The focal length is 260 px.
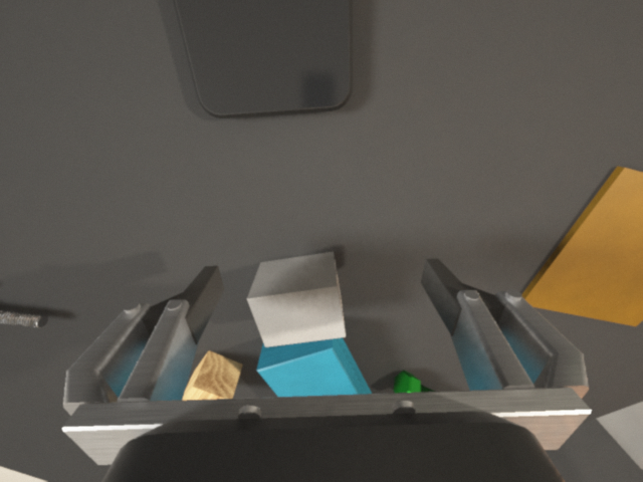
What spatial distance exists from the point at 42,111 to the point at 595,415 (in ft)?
1.521

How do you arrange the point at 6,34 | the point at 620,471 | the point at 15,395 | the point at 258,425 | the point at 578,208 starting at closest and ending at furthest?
the point at 258,425 < the point at 6,34 < the point at 578,208 < the point at 15,395 < the point at 620,471

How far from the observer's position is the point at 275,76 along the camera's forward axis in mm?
107

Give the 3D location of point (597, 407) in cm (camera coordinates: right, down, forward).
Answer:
(25.2, 15.2, 23.3)

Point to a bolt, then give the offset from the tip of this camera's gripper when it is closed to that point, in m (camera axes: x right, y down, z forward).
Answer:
[408, 384], offset (0.066, 0.093, 0.075)

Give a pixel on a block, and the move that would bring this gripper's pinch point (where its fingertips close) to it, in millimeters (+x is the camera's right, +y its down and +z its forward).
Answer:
(297,300), offset (-12, 14, 9)

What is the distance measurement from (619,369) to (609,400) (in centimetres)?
4.5

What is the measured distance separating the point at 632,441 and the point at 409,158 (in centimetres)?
37.0

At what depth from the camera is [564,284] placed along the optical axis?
164 mm

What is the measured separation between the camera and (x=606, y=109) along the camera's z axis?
12.2 centimetres

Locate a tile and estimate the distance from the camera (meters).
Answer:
[599, 258], 0.156 meters

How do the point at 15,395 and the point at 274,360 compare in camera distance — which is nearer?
the point at 274,360

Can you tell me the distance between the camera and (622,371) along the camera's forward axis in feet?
0.690

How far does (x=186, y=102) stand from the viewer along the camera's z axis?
11.9 centimetres

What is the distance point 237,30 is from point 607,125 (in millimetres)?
176

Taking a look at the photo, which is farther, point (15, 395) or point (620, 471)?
point (620, 471)

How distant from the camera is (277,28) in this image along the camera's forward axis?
0.100 m

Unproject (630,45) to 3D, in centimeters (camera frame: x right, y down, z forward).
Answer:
(13.4, -8.5, 11.0)

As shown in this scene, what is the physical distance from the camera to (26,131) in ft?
0.405

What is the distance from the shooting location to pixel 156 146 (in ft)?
0.417
